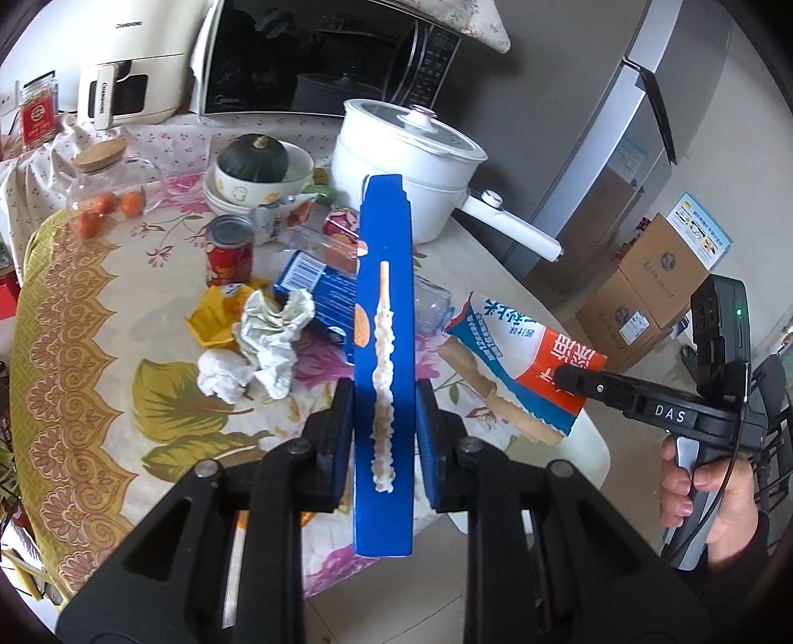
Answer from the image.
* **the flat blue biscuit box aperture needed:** 2.3 centimeters
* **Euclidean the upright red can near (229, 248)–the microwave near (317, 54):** 38.4 centimeters
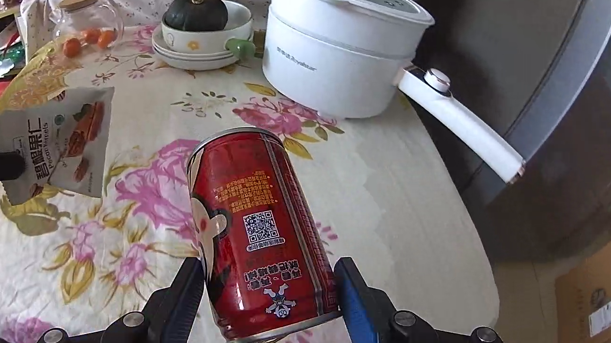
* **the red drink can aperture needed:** 4.5 centimeters
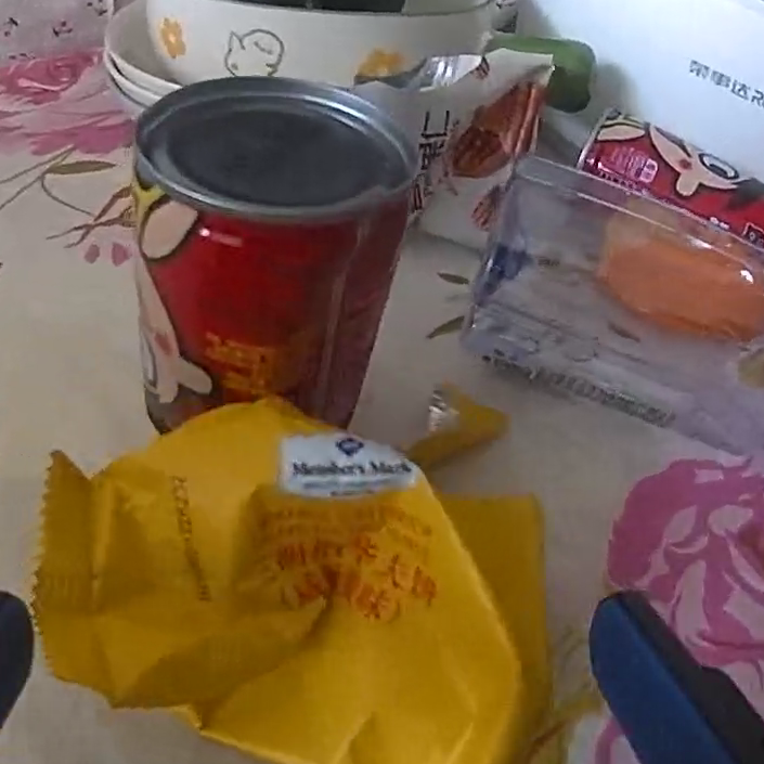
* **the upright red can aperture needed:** 4.8 centimeters
